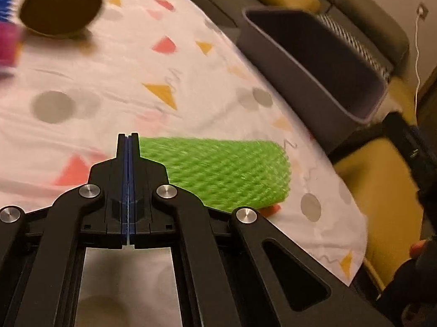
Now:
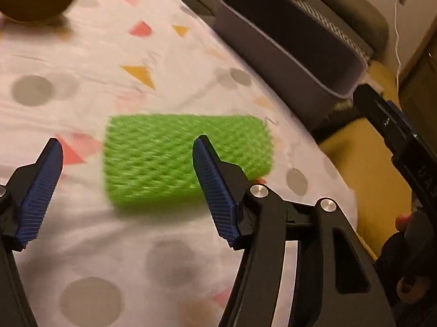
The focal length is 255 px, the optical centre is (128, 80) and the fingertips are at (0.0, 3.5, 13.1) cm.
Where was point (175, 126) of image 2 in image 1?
[194, 151]
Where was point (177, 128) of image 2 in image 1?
[196, 154]
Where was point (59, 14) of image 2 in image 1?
[82, 28]
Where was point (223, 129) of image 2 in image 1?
[241, 156]
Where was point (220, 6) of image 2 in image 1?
[244, 22]
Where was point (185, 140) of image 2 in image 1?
[203, 167]
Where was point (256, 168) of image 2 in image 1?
[272, 196]
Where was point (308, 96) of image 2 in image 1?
[327, 118]
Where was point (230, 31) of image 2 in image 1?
[253, 48]
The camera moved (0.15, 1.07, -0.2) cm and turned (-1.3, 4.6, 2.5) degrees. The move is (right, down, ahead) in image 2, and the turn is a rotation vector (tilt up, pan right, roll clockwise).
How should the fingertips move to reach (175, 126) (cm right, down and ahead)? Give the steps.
Match in image 1: (194, 151)
Lens distortion: too large to triangulate
Depth by eye ≈ 15.1 cm
Right of the camera = (x - centre x) · depth / focal length = (175 - 128) · 15.1 / 255 = 2.8 cm
Down from the camera = (y - centre y) · depth / focal length = (126 - 80) · 15.1 / 255 = 2.7 cm
From the fingertips = (right, down, depth) - fingertips = (2.8, 2.7, 15.1) - (0.0, 3.5, 13.1) = (2.8, -0.8, 2.0) cm
Is that point where the fingertips would close? no
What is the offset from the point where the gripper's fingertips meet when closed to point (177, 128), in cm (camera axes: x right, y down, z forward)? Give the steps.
Match in image 1: (196, 154)
Lens distortion: too large to triangulate
Depth by eye ≈ 15.0 cm
Right of the camera = (x - centre x) · depth / focal length = (177 - 128) · 15.0 / 255 = 2.9 cm
Down from the camera = (y - centre y) · depth / focal length = (128 - 80) · 15.0 / 255 = 2.8 cm
From the fingertips = (right, down, depth) - fingertips = (2.9, 2.8, 15.0) - (0.0, 3.5, 13.1) = (2.9, -0.7, 1.9) cm
Is that point where the fingertips would close? no
